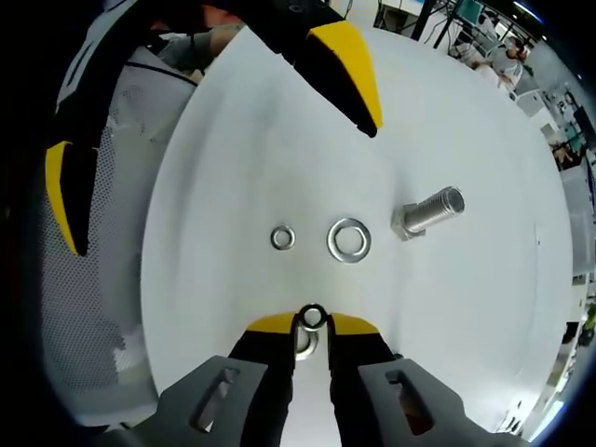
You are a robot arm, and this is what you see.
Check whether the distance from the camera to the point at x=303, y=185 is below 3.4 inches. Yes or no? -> No.
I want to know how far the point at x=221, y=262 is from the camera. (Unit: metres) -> Approx. 0.147 metres.
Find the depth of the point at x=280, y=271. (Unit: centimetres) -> Approx. 14.6 centimetres.
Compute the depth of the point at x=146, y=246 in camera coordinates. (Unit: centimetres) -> Approx. 14.8 centimetres.
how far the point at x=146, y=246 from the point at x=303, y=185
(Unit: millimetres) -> Approx. 163 millimetres.
